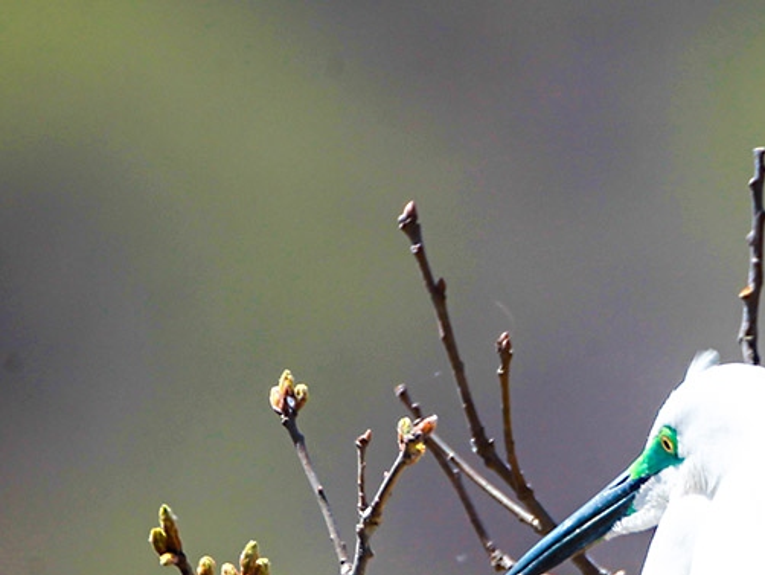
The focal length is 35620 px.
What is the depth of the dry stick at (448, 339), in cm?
1990.5
